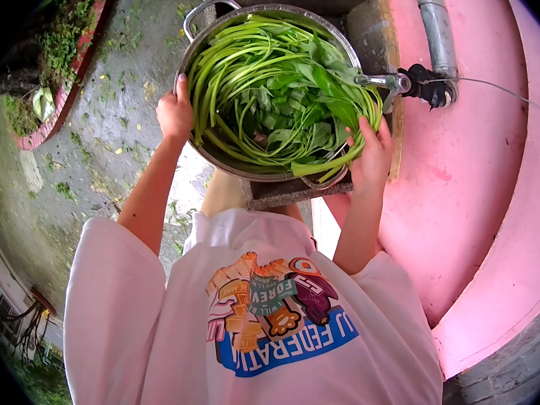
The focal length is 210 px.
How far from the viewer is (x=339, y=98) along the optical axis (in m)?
0.303

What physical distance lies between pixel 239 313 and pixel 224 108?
0.398 m

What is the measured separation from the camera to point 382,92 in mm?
270

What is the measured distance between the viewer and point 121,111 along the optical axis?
3.406ft

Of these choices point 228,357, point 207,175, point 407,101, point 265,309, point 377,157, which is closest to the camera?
point 228,357

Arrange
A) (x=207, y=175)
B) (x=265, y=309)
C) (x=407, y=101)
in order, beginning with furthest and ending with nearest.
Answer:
1. (x=207, y=175)
2. (x=407, y=101)
3. (x=265, y=309)

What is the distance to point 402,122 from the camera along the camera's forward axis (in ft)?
1.463

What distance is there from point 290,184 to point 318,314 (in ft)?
1.372

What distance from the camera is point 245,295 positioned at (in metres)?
0.199

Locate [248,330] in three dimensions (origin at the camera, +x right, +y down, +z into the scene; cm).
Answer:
(-2.5, 13.6, 19.1)

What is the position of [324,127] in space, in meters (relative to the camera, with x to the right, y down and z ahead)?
(0.110, -0.154, 0.397)

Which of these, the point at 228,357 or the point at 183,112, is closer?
the point at 228,357

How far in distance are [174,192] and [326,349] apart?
1.416 meters

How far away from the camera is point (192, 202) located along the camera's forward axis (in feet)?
4.610

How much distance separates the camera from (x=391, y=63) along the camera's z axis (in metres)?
0.372

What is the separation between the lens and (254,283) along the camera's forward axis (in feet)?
0.849

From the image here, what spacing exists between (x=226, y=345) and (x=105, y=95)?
165.3cm

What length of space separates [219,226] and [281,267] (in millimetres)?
252

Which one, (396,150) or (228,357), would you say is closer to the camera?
(228,357)

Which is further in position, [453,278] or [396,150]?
[396,150]

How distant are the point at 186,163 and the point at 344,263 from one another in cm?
121.8

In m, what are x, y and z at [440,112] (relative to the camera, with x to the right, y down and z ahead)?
(0.354, -0.194, 0.294)

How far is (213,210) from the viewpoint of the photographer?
1.848 feet
